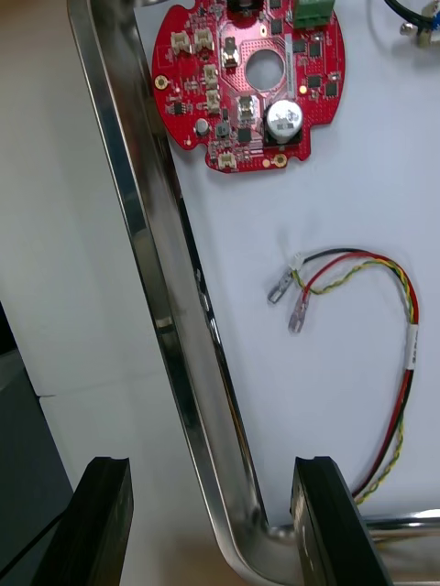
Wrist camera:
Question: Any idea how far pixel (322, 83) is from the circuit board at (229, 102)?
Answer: 4.4 cm

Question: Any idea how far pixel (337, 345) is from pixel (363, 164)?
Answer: 9.2 cm

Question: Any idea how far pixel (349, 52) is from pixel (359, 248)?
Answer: 9.0 cm

